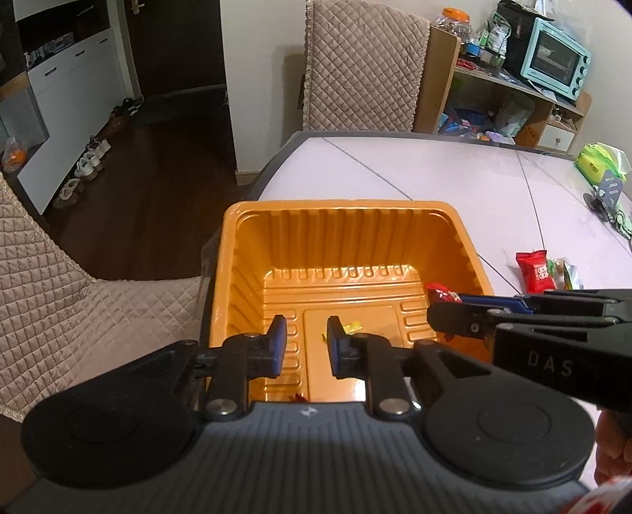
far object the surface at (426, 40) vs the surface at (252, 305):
surface at (426, 40)
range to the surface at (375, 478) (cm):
3.9
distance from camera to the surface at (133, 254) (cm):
119.4
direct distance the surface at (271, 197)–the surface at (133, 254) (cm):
113.3
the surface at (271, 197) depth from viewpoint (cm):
36.3
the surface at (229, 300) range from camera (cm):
19.6
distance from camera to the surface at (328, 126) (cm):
104.1
